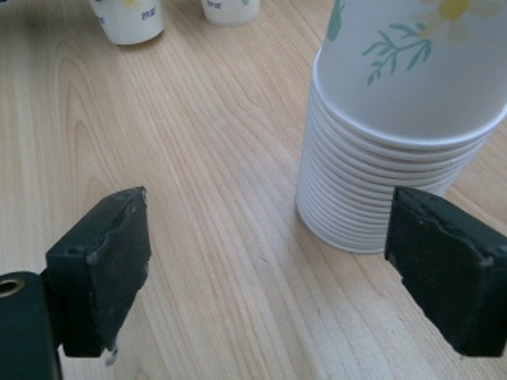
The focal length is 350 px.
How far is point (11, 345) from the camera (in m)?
0.051
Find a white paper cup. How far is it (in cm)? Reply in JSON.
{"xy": [130, 18], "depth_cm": 28.6}
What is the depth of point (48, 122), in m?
0.266
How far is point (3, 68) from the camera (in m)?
0.306
